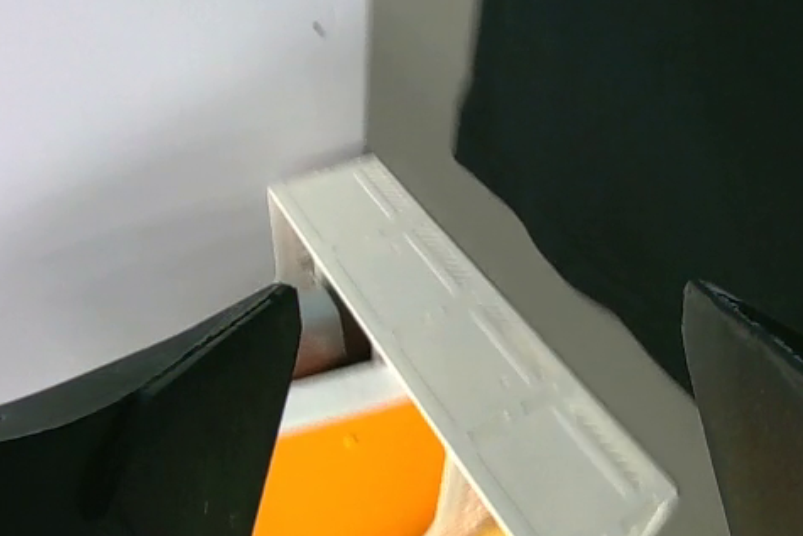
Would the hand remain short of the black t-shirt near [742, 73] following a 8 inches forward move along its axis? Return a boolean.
false
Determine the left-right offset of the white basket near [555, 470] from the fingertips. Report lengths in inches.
It comes to 1.4 inches to the right.
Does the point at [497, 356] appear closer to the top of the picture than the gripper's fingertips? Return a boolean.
False.
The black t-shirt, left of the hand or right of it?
Pretty sure it's right.
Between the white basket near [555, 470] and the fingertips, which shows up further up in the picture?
The fingertips are further up in the picture.
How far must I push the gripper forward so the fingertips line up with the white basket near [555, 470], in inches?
About 1.5 inches, forward only.
